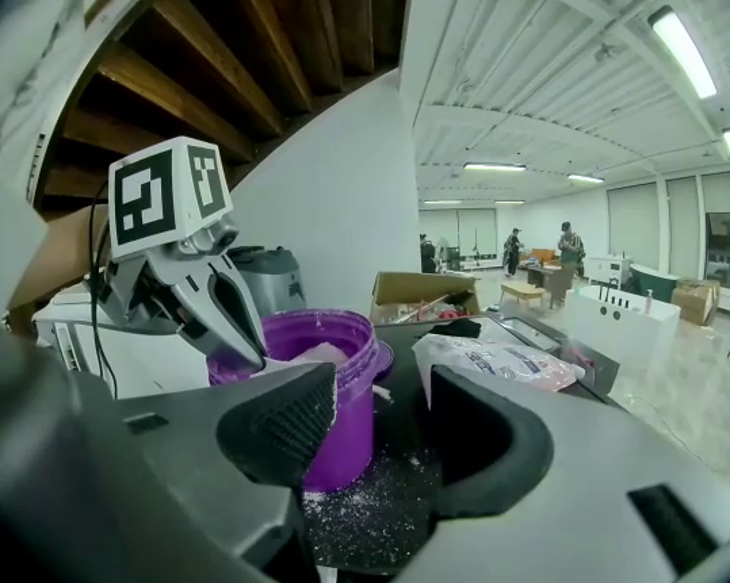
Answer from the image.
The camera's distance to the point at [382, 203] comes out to 141.9 centimetres.
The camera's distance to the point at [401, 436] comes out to 24.8 centimetres.
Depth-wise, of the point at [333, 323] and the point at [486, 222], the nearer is the point at [333, 323].
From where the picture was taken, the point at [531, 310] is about 290.7 centimetres away.
